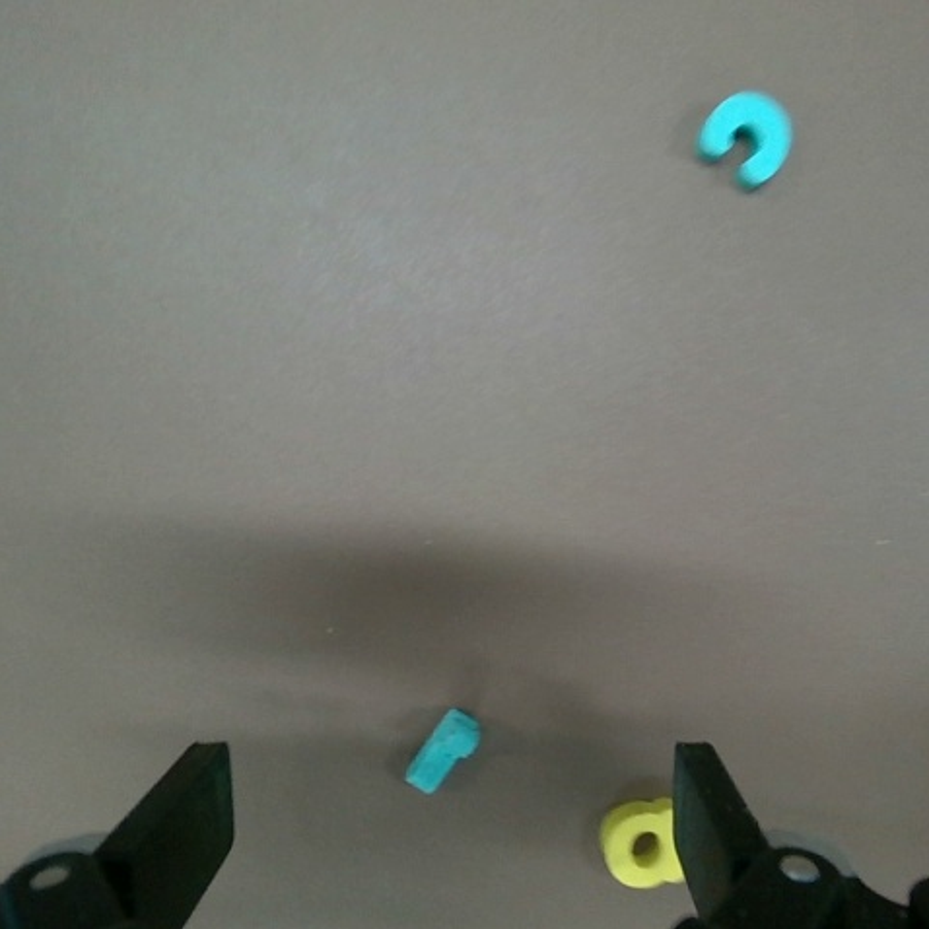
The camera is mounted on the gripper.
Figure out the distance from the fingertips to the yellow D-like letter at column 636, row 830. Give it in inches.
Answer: 4 in
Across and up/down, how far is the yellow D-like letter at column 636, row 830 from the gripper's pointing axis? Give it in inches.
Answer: 2 in right, 2 in down
